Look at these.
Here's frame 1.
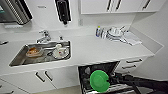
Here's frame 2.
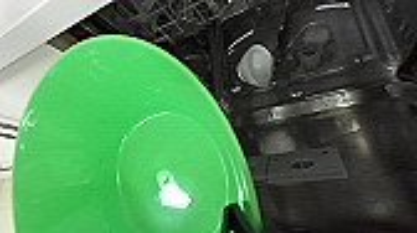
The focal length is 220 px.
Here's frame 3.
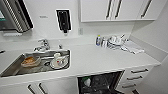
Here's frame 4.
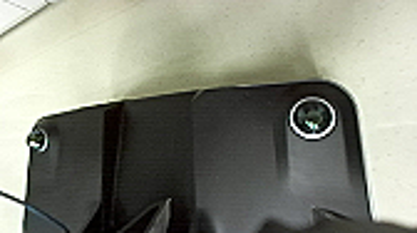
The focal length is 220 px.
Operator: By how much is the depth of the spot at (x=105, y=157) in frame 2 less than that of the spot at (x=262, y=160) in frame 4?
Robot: 100mm
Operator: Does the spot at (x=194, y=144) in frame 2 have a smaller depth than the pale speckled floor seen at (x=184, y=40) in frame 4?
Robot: yes
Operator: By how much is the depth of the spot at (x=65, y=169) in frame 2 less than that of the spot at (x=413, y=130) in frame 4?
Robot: 261mm
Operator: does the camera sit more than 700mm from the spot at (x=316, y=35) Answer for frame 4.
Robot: no
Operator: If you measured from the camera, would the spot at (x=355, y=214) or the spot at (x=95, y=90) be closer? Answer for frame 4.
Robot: the spot at (x=355, y=214)
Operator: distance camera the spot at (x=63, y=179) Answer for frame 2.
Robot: approximately 194mm
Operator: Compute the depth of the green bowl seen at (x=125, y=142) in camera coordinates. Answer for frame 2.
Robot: approximately 204mm
